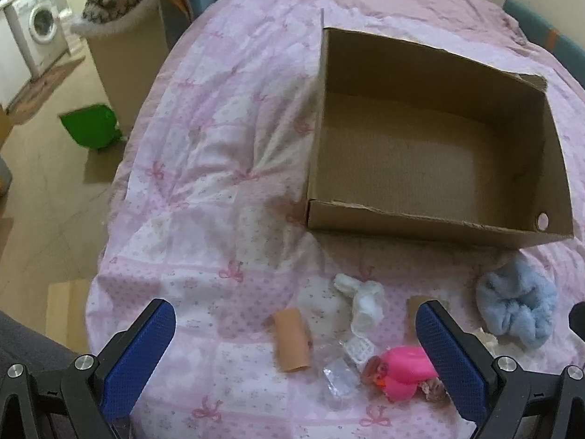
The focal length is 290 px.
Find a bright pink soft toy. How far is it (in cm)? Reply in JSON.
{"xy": [402, 371], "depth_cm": 18.1}
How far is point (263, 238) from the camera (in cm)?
26.8
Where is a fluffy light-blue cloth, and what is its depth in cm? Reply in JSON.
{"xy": [516, 305], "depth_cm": 20.7}
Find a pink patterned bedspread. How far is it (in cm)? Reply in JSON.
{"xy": [224, 198], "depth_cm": 28.9}
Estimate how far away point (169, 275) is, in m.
0.240
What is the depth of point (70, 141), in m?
1.051
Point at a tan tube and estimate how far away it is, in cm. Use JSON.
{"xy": [292, 341], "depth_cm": 21.3}
